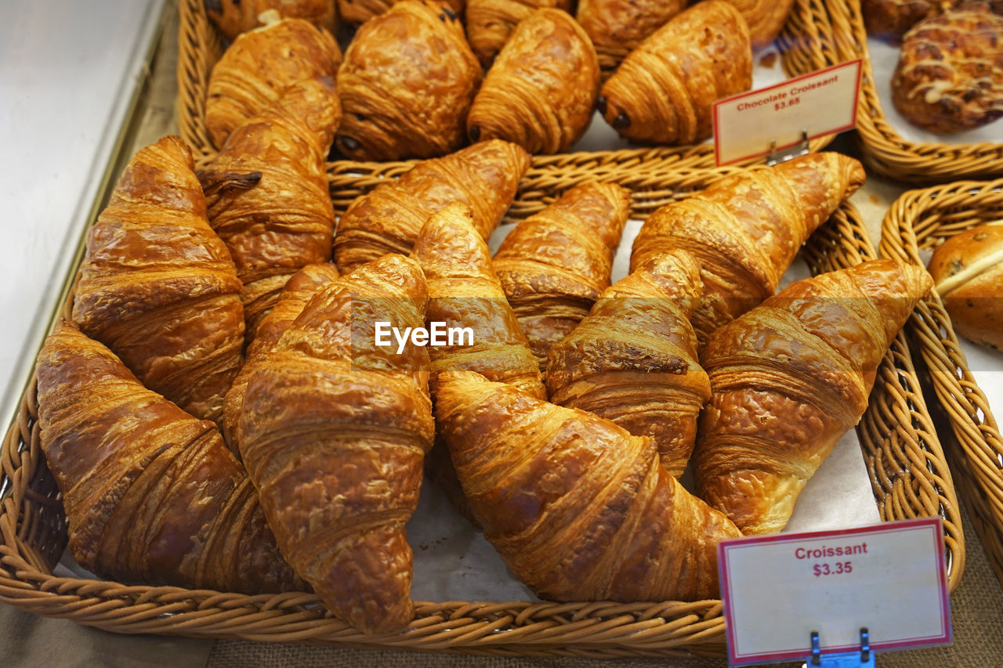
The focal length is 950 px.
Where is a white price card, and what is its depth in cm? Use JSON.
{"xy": [835, 590], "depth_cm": 38.0}
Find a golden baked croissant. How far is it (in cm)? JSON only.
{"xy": [345, 442], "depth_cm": 38.4}
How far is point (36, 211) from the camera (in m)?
0.547
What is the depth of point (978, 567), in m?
0.488
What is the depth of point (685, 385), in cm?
44.5
